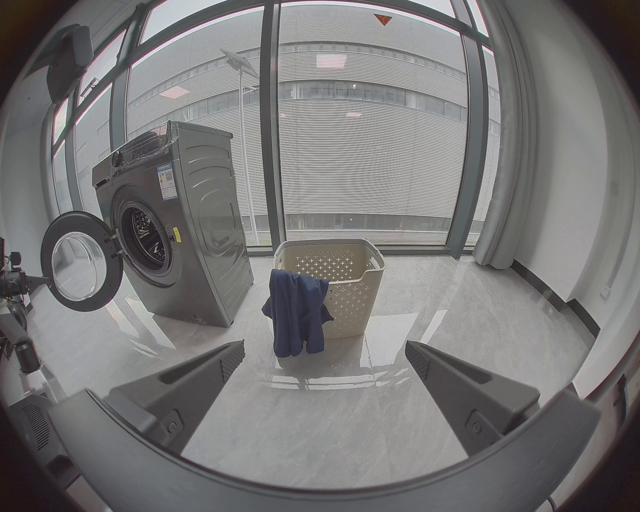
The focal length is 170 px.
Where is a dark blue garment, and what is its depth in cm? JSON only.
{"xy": [296, 308], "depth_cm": 52.2}
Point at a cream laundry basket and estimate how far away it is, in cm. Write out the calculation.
Pixel: (352, 264)
Endpoints: (328, 239), (332, 338)
Size in pixels = sqrt((332 - 328)^2 + (338 - 239)^2) = 99 px
Actual size: about 42.1 cm
Distance = focal length * actual size / size in pixels = 170 * 42.1 / 99 = 72.3 cm
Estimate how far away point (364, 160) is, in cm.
108.4
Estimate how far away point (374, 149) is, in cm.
104.8
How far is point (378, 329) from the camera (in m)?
0.732
